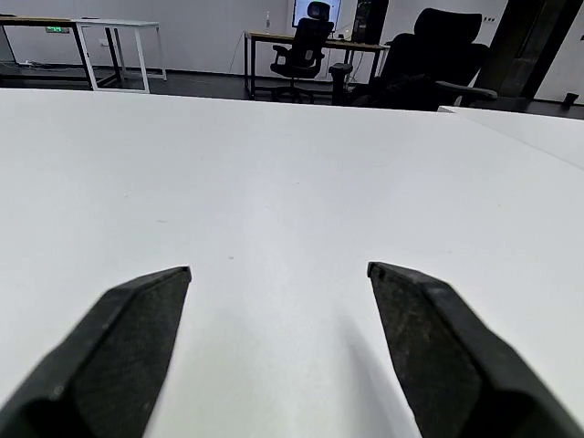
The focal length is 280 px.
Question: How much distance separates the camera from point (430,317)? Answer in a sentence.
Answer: It's 6.5 centimetres away.

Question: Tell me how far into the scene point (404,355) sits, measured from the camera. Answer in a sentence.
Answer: I'd estimate 7.7 centimetres.

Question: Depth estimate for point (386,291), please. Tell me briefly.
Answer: 9.0 centimetres or so.

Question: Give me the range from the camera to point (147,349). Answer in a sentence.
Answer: It's roughly 7.2 centimetres from the lens.

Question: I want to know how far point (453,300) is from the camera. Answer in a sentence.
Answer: I'd say 6.5 centimetres.

